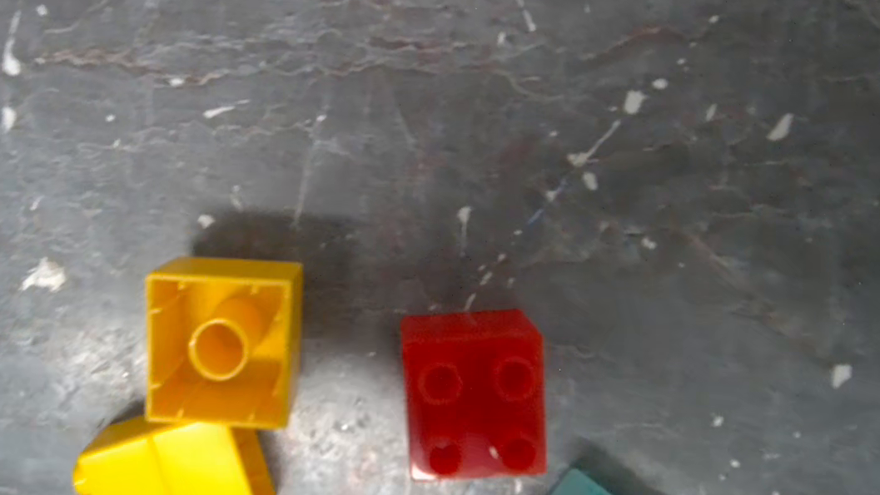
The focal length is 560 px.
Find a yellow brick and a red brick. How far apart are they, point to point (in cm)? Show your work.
Yellow brick: pixel (175, 483), depth ≈ 13.5 cm
Red brick: pixel (470, 393), depth ≈ 12.6 cm
Difference across the image ≈ 7.3 cm
Depth difference = 13.5 - 12.6 = 0.9 cm
Total distance = √(difference across the image² + depth difference²) = √(7.3² + 0.9²) = 7.4 cm
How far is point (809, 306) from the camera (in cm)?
14.2
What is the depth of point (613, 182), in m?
0.14
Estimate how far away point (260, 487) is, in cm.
14.1
